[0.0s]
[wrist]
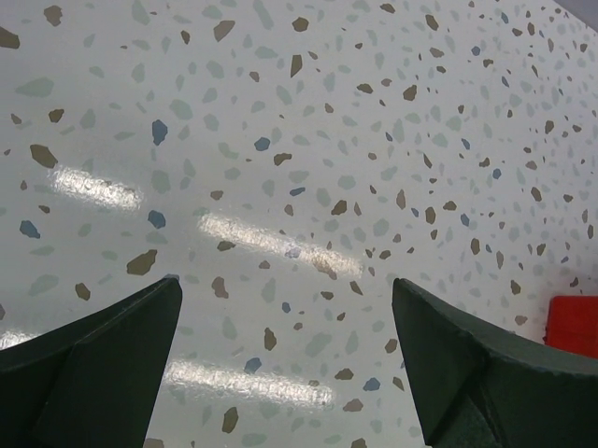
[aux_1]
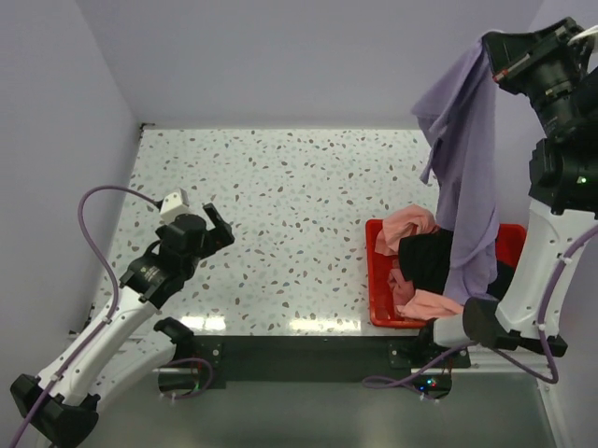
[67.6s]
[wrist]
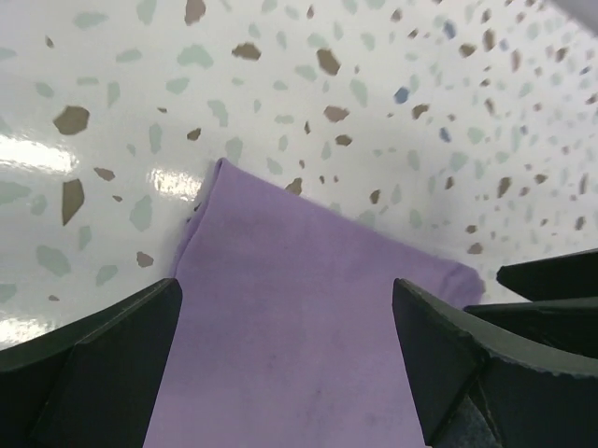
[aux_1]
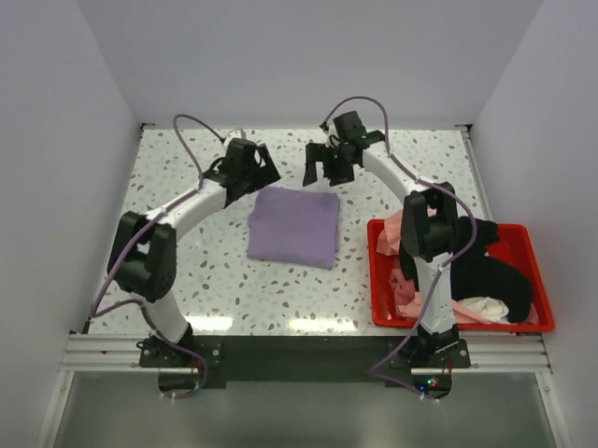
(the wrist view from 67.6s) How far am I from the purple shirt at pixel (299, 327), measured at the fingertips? 0.117 m
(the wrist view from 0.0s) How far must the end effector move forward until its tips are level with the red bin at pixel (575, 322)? 0.111 m
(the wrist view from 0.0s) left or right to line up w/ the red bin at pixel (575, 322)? right
